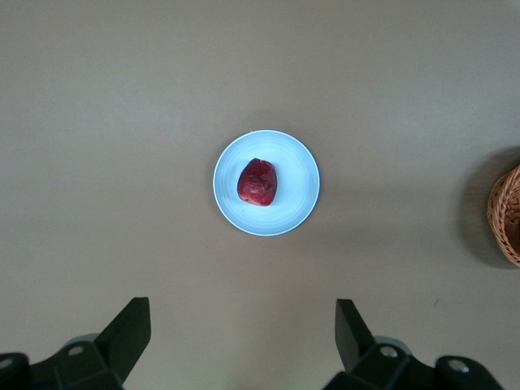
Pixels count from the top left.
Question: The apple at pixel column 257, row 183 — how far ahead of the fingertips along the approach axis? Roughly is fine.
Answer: Looks like 37 centimeters.

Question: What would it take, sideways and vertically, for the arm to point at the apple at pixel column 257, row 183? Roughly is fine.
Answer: Go 0 centimeters right and 6 centimeters up.

